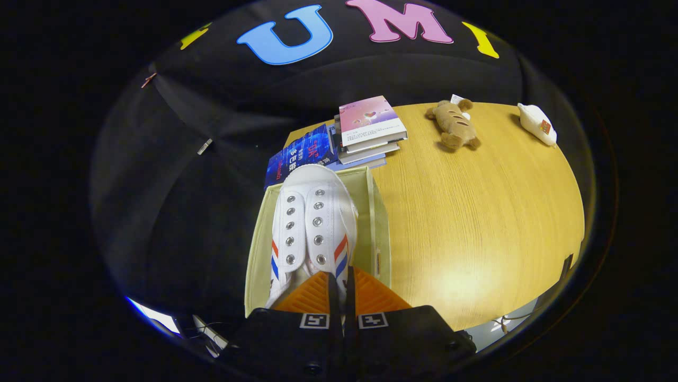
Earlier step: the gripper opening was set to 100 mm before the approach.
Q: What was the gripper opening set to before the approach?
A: The gripper opening was set to 100 mm.
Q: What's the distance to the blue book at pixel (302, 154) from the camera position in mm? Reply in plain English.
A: Maybe 505 millimeters.
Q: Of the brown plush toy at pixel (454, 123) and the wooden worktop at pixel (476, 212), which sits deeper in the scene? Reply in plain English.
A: It's the brown plush toy.
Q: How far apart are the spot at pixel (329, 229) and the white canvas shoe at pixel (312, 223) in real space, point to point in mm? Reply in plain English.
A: Approximately 16 millimeters.
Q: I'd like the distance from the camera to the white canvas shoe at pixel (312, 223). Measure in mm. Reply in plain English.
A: The camera is 147 millimeters from the white canvas shoe at pixel (312, 223).
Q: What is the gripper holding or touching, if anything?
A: The gripper's orange fingers are at the white shoe and appear to be touching it.
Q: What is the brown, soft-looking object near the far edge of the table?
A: It looks like a brown plush toy.
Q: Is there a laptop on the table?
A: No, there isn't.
